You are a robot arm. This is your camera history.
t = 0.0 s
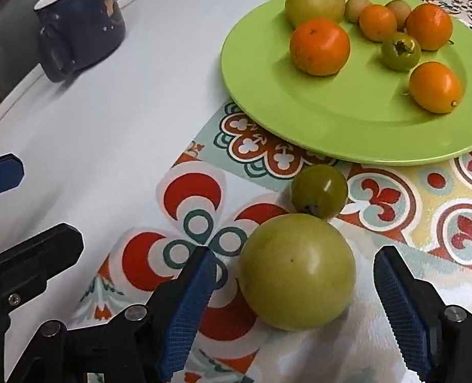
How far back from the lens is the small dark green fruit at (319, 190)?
~14.0 centimetres
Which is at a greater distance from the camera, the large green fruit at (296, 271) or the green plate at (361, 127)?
the green plate
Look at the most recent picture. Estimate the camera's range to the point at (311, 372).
~11.9 centimetres
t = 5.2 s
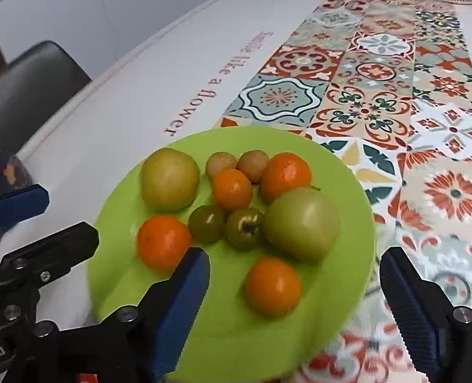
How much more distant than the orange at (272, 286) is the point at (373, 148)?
~9.2 centimetres
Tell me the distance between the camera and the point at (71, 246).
~12.8 centimetres
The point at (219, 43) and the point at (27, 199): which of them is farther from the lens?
the point at (219, 43)
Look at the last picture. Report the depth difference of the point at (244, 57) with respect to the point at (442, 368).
~36.5 centimetres
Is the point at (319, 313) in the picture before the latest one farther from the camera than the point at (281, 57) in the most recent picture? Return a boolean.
false
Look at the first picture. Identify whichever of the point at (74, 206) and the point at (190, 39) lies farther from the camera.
the point at (190, 39)
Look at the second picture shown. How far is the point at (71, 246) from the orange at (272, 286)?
~10.9 centimetres
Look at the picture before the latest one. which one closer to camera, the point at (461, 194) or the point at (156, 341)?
the point at (156, 341)
